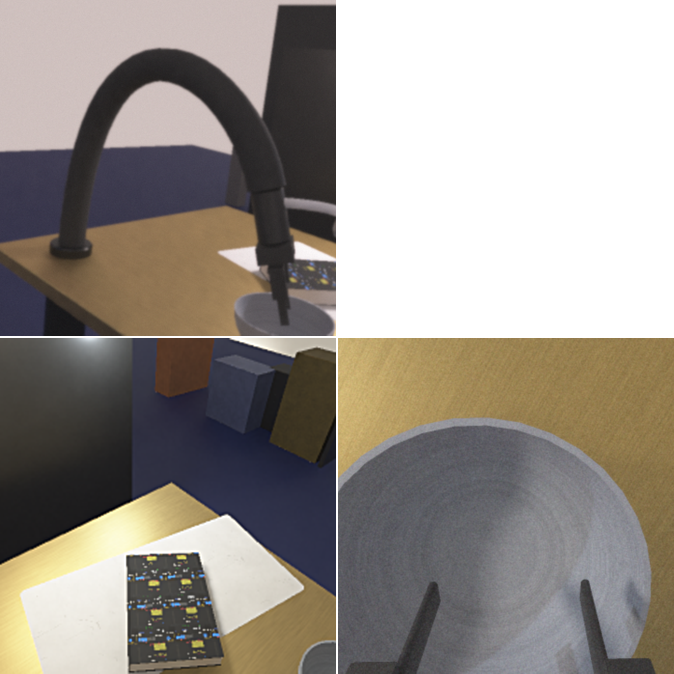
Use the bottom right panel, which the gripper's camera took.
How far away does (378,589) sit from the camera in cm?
18.4

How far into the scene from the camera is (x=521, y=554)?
0.665ft

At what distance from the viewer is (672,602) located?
212 mm

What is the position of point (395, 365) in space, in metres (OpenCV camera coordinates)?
(-0.061, -0.078, 0.189)

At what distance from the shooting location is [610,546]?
16.7 cm

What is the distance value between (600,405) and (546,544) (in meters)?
0.089

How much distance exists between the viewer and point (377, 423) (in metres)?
0.194

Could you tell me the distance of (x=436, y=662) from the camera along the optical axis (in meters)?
0.187

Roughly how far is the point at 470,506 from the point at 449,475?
0.025 meters

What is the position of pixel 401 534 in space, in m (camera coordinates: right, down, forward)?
(-0.058, 0.016, 0.190)

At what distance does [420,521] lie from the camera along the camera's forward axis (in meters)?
0.194

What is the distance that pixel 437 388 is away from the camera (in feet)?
0.625

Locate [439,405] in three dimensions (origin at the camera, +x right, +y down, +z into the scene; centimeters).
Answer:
(-3.8, -5.7, 19.2)

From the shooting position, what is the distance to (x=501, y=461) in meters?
0.175
